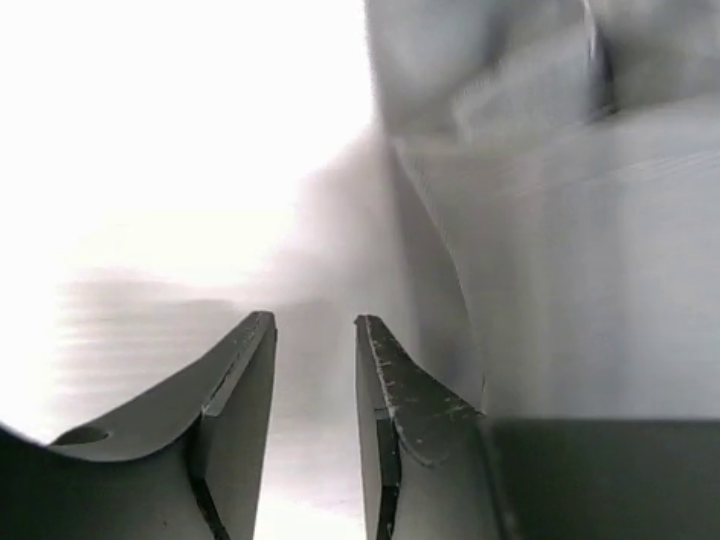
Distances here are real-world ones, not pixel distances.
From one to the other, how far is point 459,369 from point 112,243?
0.382 ft

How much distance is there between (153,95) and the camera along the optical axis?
0.16 m

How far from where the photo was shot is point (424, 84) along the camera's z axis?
6.98 inches

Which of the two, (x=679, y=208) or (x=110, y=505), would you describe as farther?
(x=679, y=208)

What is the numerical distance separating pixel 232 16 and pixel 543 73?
0.09 meters

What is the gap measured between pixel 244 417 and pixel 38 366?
0.11m

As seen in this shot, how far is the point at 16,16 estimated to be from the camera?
140 mm

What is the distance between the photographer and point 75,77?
14.8 centimetres

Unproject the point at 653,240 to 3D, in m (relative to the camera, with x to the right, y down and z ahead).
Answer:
(0.092, -0.009, 0.190)

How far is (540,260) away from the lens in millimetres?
189

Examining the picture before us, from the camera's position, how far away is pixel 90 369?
0.17 m

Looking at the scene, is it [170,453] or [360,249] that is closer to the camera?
[170,453]

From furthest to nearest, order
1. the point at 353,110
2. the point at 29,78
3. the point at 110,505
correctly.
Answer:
1. the point at 353,110
2. the point at 29,78
3. the point at 110,505

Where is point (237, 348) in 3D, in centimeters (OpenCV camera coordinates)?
(-2.4, 1.5, 11.6)

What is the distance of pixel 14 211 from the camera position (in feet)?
0.50

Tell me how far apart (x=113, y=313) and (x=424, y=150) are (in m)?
0.10

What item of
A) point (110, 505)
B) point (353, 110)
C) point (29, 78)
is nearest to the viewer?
point (110, 505)

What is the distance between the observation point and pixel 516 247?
189 millimetres

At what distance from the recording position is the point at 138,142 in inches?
6.23

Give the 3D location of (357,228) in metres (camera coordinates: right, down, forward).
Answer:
(-0.001, -0.013, 0.187)

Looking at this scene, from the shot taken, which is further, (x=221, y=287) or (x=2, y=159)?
(x=221, y=287)

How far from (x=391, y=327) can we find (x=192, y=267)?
6.8cm

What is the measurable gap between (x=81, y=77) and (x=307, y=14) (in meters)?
0.06
